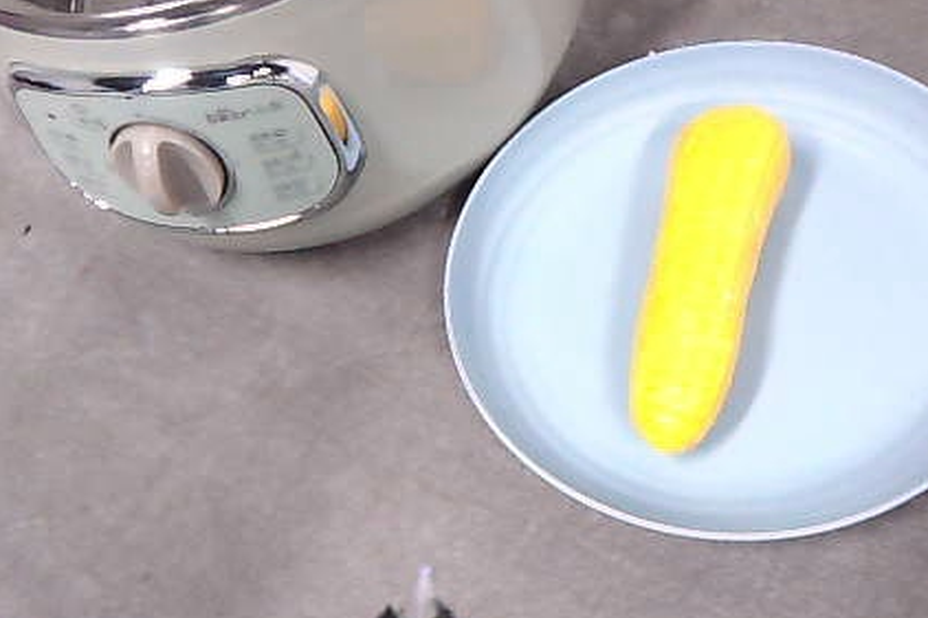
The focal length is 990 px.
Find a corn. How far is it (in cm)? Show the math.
Location: (706, 276)
Opposite edges: (651, 265), (751, 290)
Span in pixels = sqrt((751 - 651)^2 + (290 - 265)^2) = 103 px
Actual span ≈ 3.4 cm
Distance from the camera = focal length * actual span / span in pixels = 990 * 3.4 / 103 = 32.7 cm
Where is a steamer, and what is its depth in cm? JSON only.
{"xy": [423, 67], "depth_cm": 33.8}
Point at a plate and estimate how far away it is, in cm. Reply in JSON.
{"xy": [918, 287], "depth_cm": 35.3}
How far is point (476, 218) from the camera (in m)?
0.383
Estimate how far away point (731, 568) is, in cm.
33.0
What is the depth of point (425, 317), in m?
0.396
